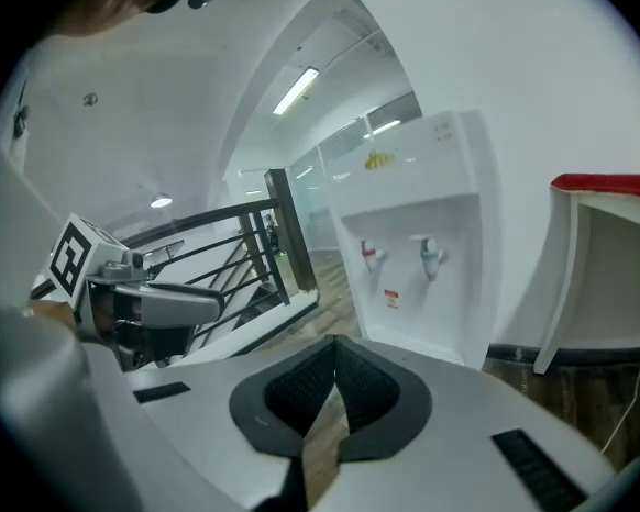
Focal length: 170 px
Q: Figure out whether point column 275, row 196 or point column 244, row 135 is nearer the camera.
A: Point column 275, row 196.
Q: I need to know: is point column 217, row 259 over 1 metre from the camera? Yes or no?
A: Yes.
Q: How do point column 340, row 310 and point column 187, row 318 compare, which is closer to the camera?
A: Point column 187, row 318.
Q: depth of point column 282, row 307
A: Approximately 1.46 metres.
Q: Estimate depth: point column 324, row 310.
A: Approximately 1.38 metres.
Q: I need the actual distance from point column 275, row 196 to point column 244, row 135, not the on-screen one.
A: Approximately 2.80 metres.
